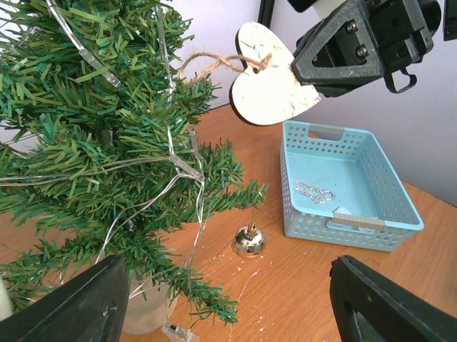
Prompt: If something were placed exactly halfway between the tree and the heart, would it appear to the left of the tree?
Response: no

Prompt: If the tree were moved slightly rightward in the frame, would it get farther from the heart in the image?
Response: no

